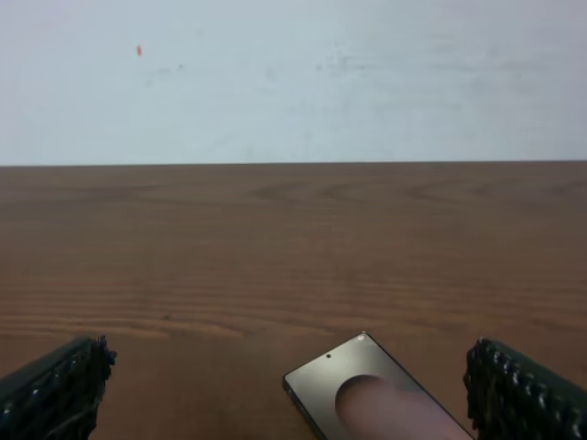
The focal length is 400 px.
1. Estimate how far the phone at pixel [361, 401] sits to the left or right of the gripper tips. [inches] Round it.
right: 2 in
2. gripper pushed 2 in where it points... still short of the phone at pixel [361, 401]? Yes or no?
yes
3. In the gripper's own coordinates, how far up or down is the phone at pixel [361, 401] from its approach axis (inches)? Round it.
down: 6 in
